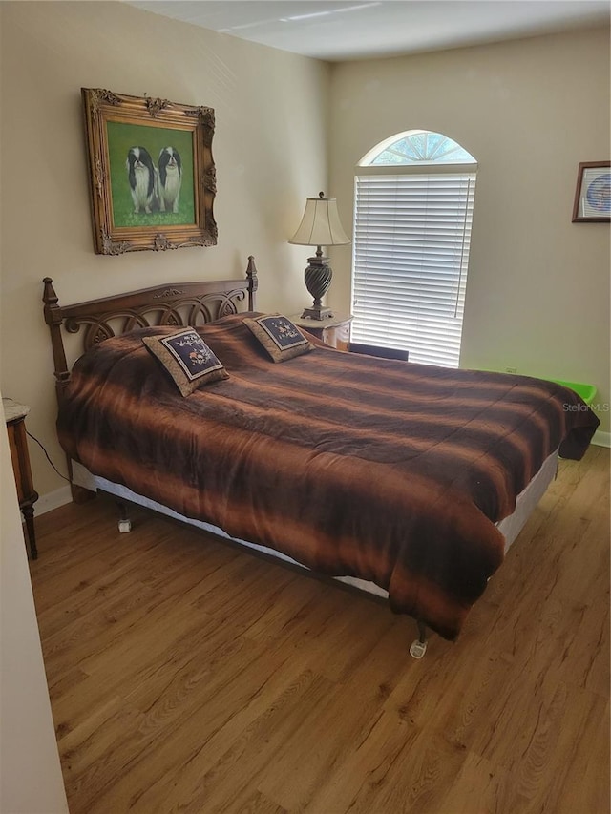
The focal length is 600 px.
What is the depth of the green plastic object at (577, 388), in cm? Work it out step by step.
Endpoints: (552, 379), (591, 404)
True size ≈ 29.7 cm
Size in the image = √((591 - 552)² + (404 - 379)²) = 46 px
Depth = focal length · true size / size in the image = 600 · 29.7 / 46 = 387.4 cm
